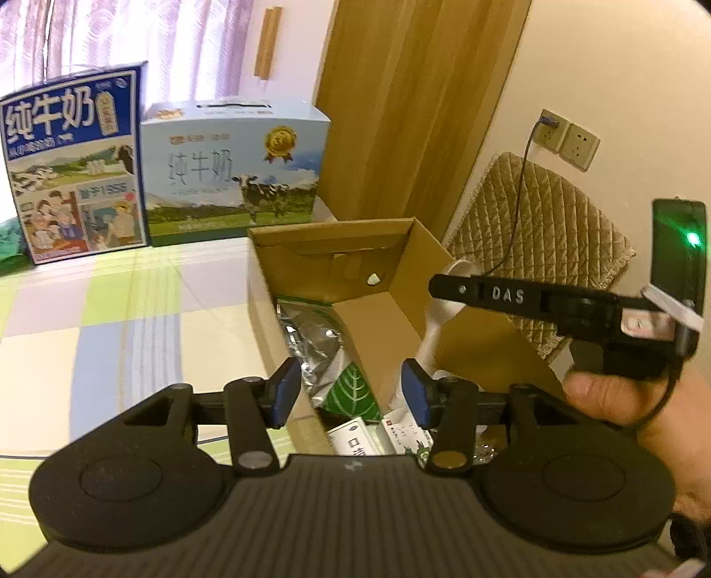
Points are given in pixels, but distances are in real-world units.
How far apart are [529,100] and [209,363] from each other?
2.845 feet

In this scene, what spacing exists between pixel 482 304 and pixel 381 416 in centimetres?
16.8

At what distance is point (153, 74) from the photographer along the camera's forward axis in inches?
35.28

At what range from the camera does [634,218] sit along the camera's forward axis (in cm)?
49.6

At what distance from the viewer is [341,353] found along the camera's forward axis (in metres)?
0.32

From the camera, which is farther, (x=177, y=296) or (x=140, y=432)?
(x=177, y=296)

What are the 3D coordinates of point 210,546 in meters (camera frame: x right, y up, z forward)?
(-0.022, -0.040, 0.036)

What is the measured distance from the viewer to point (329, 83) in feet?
1.74

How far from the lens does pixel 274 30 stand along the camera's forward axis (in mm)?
670

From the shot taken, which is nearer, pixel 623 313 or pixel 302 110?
pixel 623 313

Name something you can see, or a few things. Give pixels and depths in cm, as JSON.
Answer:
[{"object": "quilted cushion", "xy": [538, 231], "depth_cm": 65.9}, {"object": "green leaf-printed packet", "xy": [353, 391], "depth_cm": 29.8}, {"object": "silver foil pouch", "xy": [311, 334], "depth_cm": 34.8}, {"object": "checked bench", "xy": [111, 320], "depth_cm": 33.6}, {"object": "light-blue milk carton", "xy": [236, 174], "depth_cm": 43.5}]

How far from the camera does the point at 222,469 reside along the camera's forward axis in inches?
2.20

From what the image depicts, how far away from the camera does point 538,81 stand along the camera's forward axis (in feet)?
2.00

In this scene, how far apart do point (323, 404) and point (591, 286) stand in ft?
1.92

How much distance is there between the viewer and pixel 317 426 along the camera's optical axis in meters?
0.19

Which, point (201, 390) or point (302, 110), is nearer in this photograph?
point (201, 390)

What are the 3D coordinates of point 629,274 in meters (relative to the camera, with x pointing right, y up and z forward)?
(0.586, 0.021, 0.528)

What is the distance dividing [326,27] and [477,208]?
0.56 m
